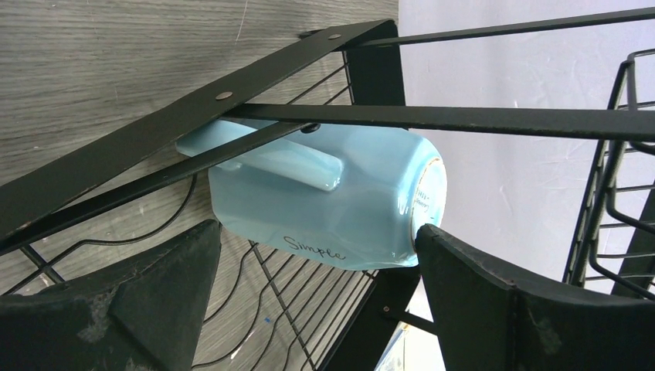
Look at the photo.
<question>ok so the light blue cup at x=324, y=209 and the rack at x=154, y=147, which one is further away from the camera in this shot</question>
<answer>My answer is the light blue cup.</answer>
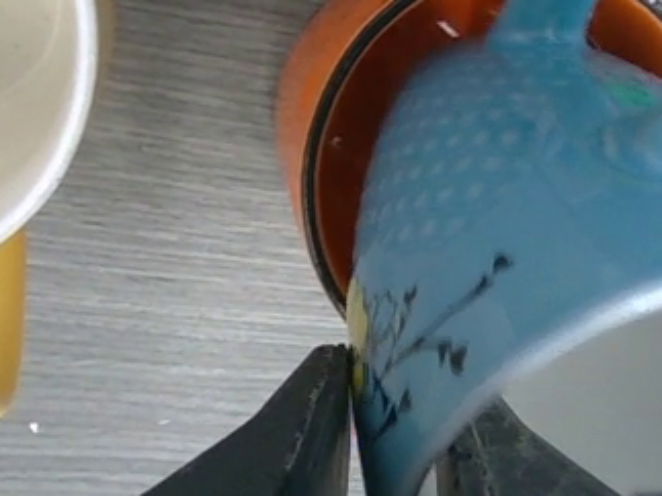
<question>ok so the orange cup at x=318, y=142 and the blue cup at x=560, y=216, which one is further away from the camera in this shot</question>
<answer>My answer is the orange cup.</answer>
